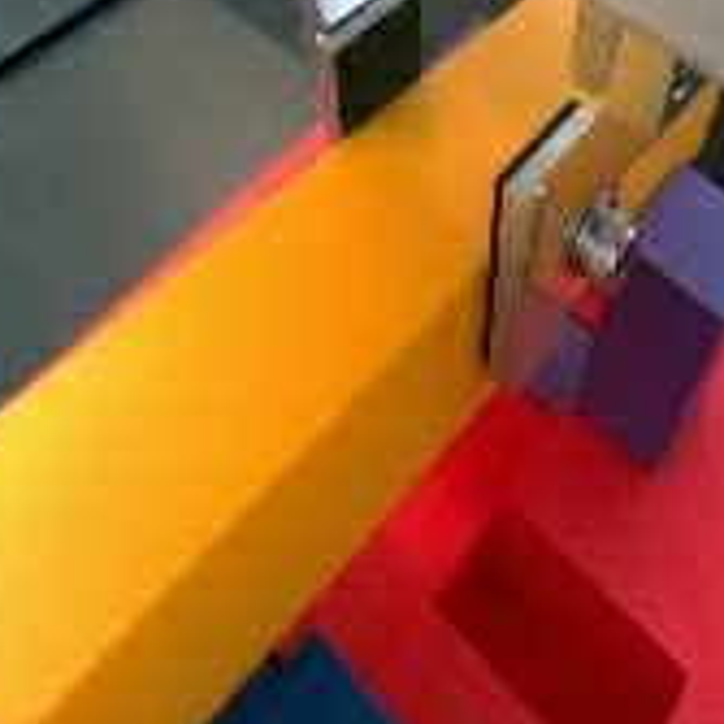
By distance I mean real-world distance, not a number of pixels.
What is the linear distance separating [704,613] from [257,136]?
0.28 meters

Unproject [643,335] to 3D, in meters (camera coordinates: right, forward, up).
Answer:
(0.075, 0.177, 0.005)

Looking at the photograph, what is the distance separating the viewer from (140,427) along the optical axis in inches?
3.99

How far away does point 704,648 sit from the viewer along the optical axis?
170 mm

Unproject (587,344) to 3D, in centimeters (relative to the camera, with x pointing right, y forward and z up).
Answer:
(8.0, 23.6, 0.5)

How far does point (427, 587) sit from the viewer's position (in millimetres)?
196

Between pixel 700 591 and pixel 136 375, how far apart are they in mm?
154

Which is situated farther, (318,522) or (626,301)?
(626,301)

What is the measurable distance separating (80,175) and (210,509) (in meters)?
0.31

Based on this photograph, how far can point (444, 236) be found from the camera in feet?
0.40

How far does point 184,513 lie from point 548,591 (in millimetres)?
142

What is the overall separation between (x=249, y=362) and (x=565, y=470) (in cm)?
12.4

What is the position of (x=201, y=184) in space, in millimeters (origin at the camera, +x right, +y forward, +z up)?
(-80, 352, 67)

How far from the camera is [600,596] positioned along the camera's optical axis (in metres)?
0.18

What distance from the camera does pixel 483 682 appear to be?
171 mm

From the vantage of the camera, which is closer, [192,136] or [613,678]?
[613,678]

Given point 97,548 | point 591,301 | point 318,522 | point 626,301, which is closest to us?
point 97,548

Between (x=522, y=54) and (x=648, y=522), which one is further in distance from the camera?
(x=648, y=522)

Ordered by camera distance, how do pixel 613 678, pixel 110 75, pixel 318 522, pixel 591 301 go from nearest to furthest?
1. pixel 318 522
2. pixel 613 678
3. pixel 591 301
4. pixel 110 75

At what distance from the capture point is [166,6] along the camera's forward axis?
43.0cm

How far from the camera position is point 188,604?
0.09 metres

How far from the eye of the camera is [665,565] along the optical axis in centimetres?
18.2

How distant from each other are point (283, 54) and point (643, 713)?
323 millimetres
